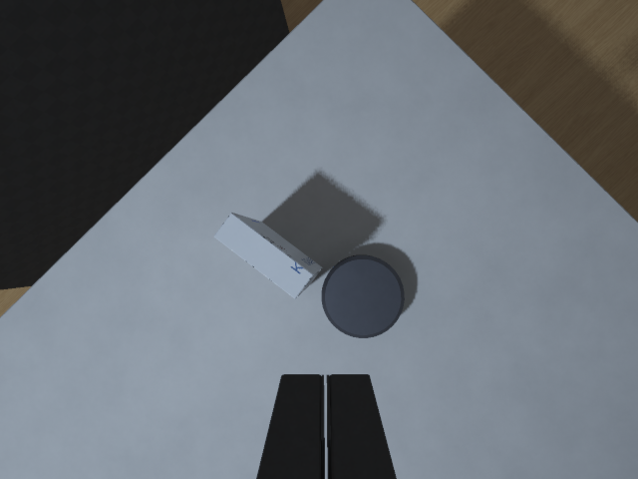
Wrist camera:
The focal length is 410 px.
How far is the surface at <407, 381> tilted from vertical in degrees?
about 90 deg
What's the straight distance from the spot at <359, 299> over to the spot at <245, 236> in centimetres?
about 14.3 centimetres
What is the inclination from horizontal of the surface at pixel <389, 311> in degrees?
about 0 deg
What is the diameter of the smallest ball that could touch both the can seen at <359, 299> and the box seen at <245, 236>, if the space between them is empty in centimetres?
about 0.9 centimetres
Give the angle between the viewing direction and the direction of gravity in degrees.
about 4 deg
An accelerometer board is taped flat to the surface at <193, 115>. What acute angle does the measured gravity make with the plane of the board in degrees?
about 0 deg
